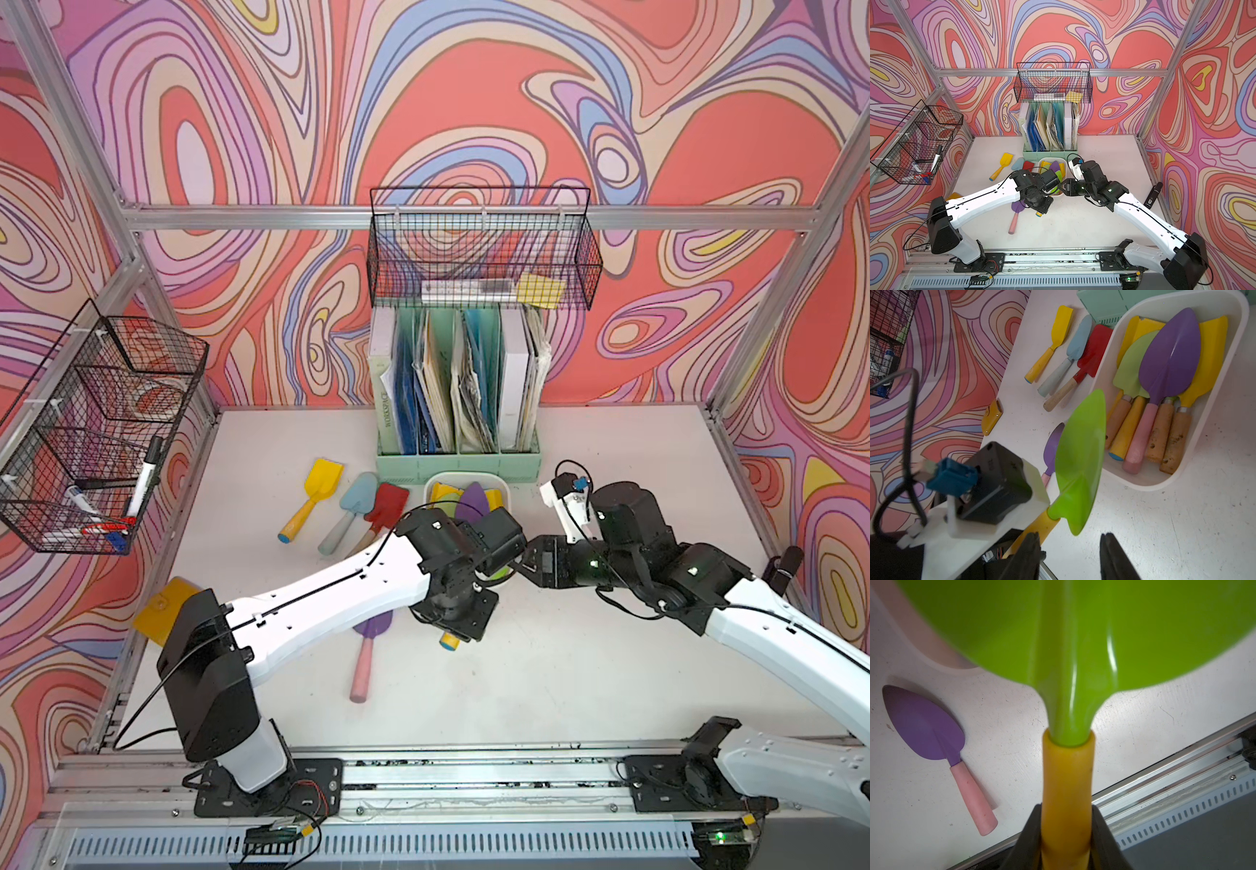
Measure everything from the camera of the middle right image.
tool tip to the storage box @ (1230, 352), in tool frame
Answer: The storage box @ (1230, 352) is 16.6 cm right, 8.4 cm up and 14.5 cm forward.
